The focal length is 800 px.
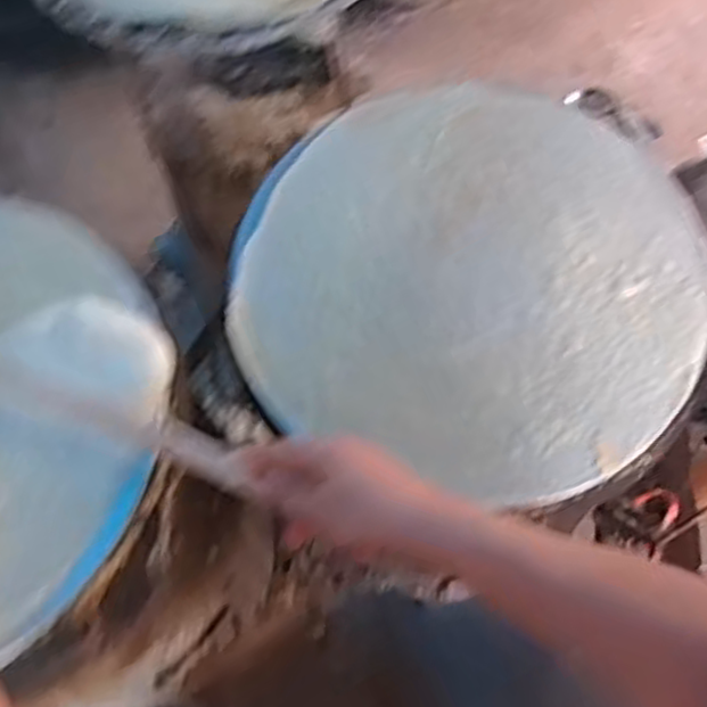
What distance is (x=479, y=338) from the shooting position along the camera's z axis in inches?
23.47

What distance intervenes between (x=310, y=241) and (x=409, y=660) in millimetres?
873

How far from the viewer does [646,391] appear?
1.888 ft

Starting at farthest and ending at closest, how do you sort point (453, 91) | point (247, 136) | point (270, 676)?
1. point (270, 676)
2. point (247, 136)
3. point (453, 91)

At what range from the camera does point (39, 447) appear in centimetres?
56.3

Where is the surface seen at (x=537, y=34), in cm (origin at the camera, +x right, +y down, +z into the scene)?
(42.3, -72.2, 180.7)

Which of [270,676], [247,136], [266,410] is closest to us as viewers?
[266,410]

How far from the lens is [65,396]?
0.56 meters

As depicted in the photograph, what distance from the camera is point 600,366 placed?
58.6 cm

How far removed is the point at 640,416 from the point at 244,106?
0.63 meters

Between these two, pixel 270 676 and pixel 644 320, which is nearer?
pixel 644 320

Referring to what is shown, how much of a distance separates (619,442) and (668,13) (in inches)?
72.22

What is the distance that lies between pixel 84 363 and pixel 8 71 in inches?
64.64

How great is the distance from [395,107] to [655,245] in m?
0.24

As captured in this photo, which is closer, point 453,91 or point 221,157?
point 453,91

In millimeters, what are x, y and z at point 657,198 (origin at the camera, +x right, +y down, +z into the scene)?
(253, -128, 649)

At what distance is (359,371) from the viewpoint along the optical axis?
0.60 meters

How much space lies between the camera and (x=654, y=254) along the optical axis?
24.47 inches

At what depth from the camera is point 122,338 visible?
56.8 centimetres

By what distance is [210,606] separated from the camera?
782 millimetres

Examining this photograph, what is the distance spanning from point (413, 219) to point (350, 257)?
2.45 inches

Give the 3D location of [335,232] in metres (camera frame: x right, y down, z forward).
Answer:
(-0.012, -0.094, 0.635)
